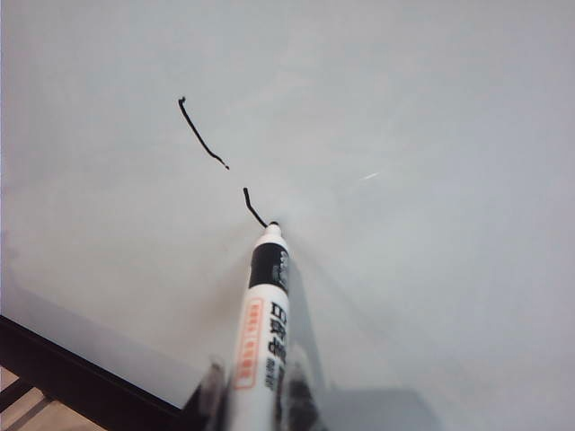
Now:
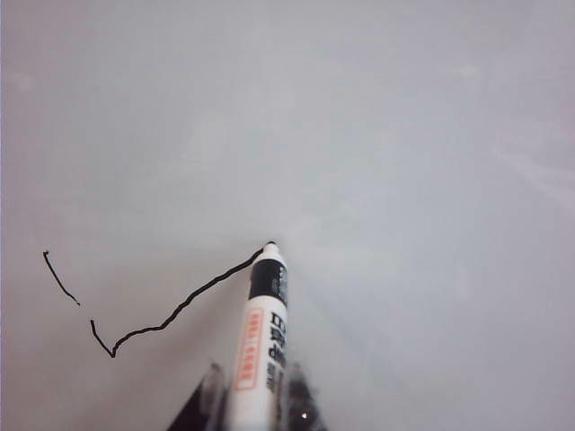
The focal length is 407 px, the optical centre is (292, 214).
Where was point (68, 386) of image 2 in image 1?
[219, 274]
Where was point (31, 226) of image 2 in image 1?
[163, 66]
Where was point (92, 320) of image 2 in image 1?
[246, 186]
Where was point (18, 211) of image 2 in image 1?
[145, 47]
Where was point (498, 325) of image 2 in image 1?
out of view
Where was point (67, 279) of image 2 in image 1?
[213, 134]
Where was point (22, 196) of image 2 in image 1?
[147, 22]
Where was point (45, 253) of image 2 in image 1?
[182, 102]
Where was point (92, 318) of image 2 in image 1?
[246, 184]
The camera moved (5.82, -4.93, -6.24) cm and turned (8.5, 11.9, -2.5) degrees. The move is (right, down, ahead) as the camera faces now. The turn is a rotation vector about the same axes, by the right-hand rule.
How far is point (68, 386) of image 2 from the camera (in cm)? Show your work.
Match in image 1: (219, 274)
Lens distortion: small
With the camera's turn undone = (219, 274) rotated by (-8.5, -11.9, 2.5) degrees = (118, 338)
Parallax in x = 118 - 68 = 50 px
Pixels from centre = 118 - 292 = -174 px
Depth = (focal length · move right - pixels from centre · move ahead) / parallax = (407 · 5.82 - (-174) · (-6.24)) / 50 = (2368.74 - 1085.76) / 50 = 1282.98 / 50 = 25.7 cm
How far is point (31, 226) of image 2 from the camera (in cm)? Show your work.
Match in image 1: (163, 66)
Lens distortion: small
With the camera's turn undone = (163, 66) rotated by (-8.5, -11.9, 2.5) degrees = (76, 114)
Parallax in y = 114 - 226 = -112 px
Pixels from centre = 114 - 214 = -100 px
Depth = (focal length · move down - pixels from centre · move ahead) / parallax = (407 · (-4.93) - (-100) · (-6.24)) / (-112) = (-2006.51 - 624) / (-112) = -2630.51 / (-112) = 23.5 cm
